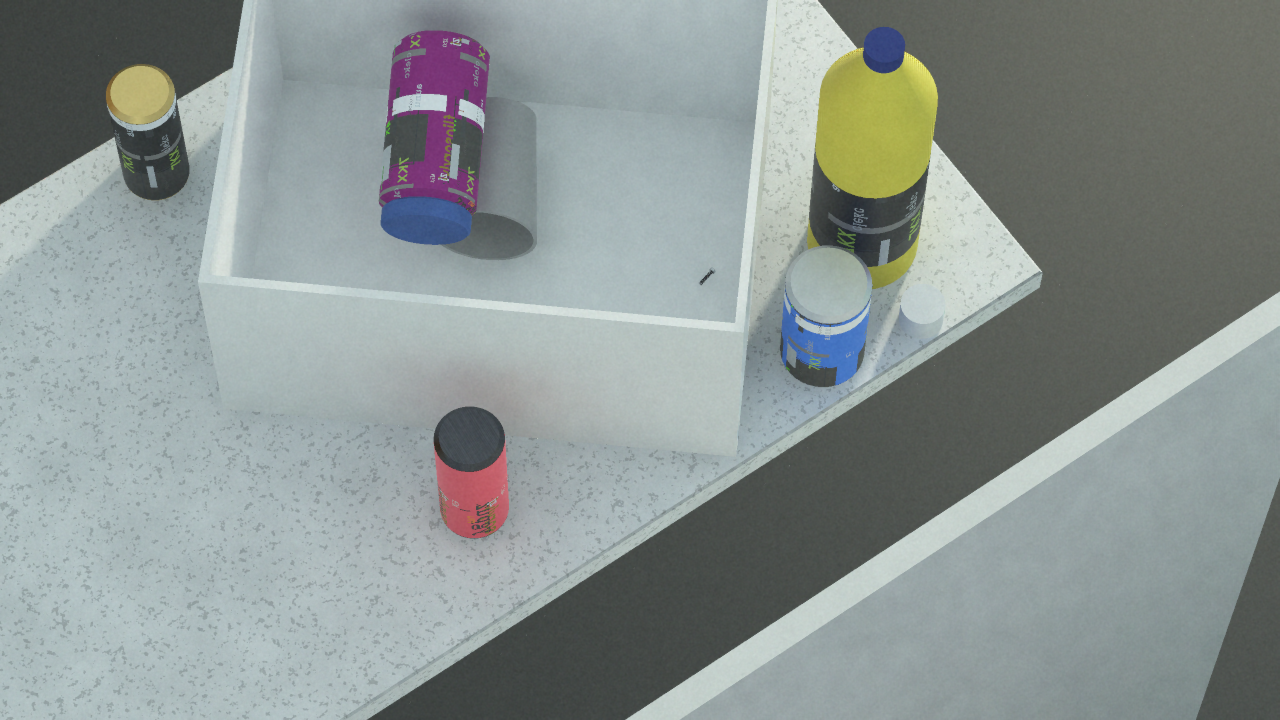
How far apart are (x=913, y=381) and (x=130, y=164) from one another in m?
1.044

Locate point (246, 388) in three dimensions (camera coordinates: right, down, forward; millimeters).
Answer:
(-302, 22, 3246)

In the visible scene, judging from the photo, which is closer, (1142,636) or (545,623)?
(1142,636)

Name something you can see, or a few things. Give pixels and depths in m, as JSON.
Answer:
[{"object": "cup", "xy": [505, 185], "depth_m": 3.280}]

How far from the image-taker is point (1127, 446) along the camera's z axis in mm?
2868

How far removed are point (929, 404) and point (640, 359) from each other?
999 millimetres

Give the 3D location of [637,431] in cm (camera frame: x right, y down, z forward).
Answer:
(-0.2, 5.5, 324.5)

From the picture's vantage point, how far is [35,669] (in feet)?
10.469

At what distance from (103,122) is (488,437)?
120.5 centimetres

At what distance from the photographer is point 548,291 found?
10.915 feet

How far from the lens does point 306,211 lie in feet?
11.012

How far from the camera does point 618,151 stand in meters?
3.381

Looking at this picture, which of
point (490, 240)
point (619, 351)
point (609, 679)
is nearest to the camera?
point (619, 351)

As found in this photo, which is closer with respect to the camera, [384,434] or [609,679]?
[384,434]

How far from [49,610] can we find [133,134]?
37.2 cm

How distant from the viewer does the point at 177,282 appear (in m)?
3.332

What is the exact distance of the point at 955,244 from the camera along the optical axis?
3.350 m

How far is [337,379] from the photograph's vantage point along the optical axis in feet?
10.547
